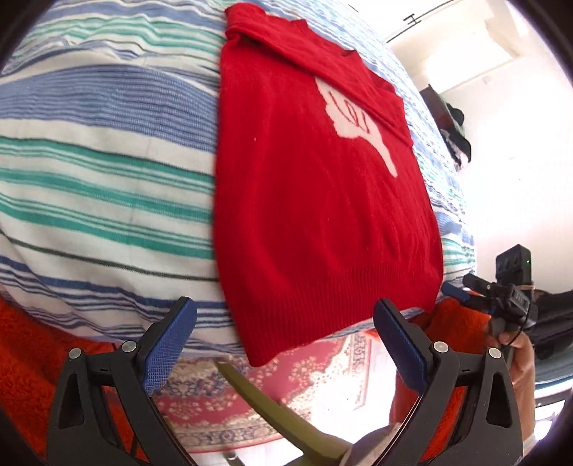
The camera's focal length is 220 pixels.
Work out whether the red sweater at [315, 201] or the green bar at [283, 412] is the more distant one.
The green bar.
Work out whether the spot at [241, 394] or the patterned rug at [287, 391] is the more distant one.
The patterned rug at [287, 391].
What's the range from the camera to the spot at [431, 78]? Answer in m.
1.804m.
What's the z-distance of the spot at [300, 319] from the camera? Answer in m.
0.139m.
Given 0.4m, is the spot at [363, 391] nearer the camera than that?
No.
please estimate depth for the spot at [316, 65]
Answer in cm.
22.3cm.
